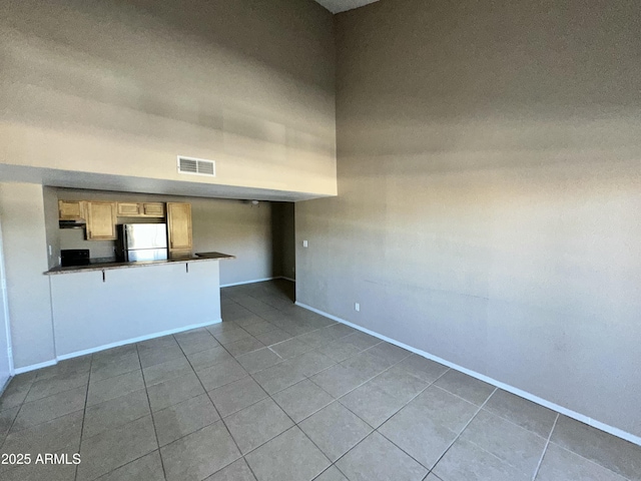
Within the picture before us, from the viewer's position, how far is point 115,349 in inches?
129

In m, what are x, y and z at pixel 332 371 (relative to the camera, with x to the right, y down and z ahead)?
(0.13, 1.44, 2.82)

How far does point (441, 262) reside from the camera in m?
2.92

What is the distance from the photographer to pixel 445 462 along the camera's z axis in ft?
5.73

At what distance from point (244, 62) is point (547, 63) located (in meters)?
3.01

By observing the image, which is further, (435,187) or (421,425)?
(435,187)

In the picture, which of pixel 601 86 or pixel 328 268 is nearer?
pixel 601 86

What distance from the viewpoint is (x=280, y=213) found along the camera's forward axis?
24.1 ft

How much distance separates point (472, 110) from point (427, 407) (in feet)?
9.39

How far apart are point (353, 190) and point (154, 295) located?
321cm

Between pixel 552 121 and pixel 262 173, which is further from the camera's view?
pixel 262 173

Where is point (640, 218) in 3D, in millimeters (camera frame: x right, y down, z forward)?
(2316, -156, 1858)

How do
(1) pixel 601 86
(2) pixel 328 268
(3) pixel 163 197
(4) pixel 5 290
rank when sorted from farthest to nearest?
(3) pixel 163 197, (2) pixel 328 268, (4) pixel 5 290, (1) pixel 601 86

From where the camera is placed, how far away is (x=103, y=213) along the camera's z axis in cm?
459

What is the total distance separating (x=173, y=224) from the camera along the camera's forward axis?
5.19 meters

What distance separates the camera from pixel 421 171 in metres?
3.02

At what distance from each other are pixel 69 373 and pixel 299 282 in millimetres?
3260

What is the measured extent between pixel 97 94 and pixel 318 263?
11.2ft

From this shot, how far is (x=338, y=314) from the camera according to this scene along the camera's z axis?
4.26 metres

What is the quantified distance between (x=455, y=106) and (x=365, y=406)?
122 inches

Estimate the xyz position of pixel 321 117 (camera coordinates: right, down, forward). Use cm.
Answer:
(1, -185, 387)

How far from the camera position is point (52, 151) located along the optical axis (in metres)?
2.07

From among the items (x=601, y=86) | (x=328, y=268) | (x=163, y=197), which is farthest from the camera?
(x=163, y=197)
